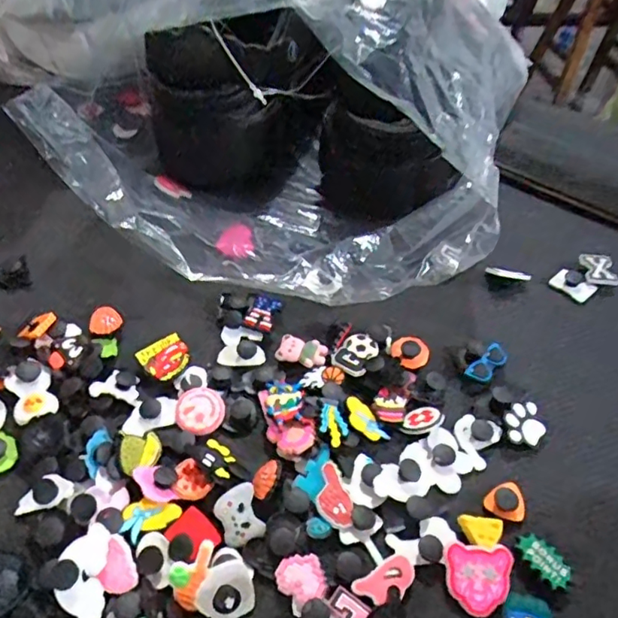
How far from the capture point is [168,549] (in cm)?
24.8

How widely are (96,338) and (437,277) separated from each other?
20.4 centimetres

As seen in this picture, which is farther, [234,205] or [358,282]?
[234,205]

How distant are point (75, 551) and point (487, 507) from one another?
194 mm

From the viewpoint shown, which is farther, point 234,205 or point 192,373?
point 234,205

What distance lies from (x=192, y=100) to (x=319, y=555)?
0.995 feet

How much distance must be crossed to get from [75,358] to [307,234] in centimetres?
17.7

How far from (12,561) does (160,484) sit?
2.74 inches

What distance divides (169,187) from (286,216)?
0.09 meters

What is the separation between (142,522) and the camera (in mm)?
255

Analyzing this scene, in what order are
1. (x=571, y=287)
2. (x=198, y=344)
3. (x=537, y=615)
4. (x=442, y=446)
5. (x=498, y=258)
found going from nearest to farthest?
(x=537, y=615) → (x=442, y=446) → (x=198, y=344) → (x=571, y=287) → (x=498, y=258)

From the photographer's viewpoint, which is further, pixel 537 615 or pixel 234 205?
pixel 234 205

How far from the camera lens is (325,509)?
0.26m

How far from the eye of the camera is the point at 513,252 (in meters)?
0.48

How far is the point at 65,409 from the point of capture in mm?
294

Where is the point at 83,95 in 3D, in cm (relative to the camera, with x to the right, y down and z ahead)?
(-20.8, -19.7, 50.2)

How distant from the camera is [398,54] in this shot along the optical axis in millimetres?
289

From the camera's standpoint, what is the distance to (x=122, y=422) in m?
0.30

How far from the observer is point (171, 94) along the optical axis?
0.39 m

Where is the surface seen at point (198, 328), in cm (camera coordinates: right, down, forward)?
(-6.9, 1.2, 33.7)

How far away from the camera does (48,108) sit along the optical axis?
12.98 inches

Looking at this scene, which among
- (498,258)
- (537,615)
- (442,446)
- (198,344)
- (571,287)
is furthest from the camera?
(498,258)

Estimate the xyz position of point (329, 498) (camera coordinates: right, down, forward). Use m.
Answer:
(0.010, 0.091, 0.263)
